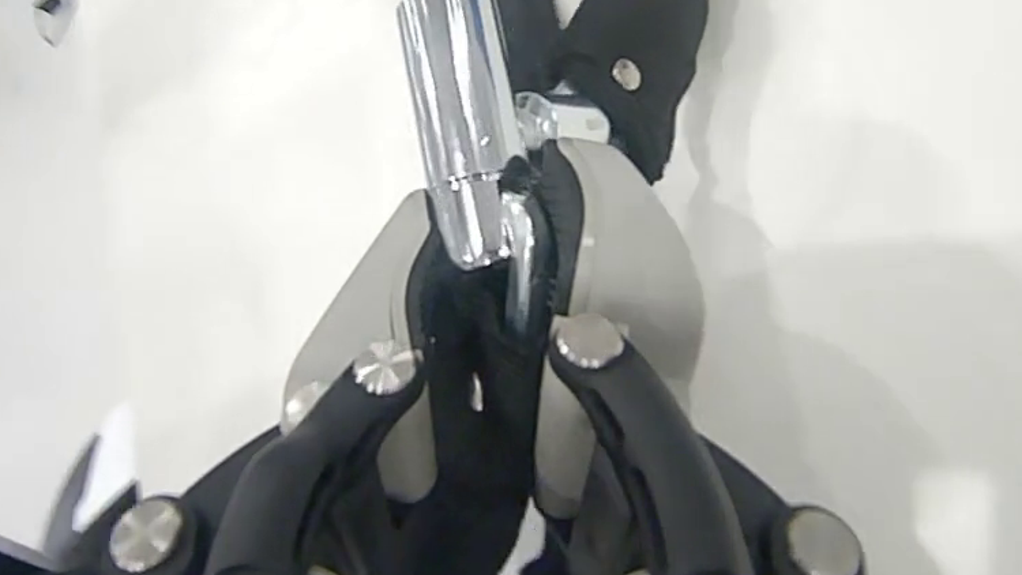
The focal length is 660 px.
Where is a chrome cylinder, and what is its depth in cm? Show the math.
Position in the image: (451, 32)
Edge pixels: (417, 132), (516, 115)
Apparent size = √((516 − 417)² + (132 − 115)²) = 100 px
Real size ≈ 1.7 cm
Depth = focal length × real size ÷ apparent size = 660 × 1.7 ÷ 100 = 11.2 cm
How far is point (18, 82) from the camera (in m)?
2.903
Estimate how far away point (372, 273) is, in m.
0.102
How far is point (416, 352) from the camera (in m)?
0.087
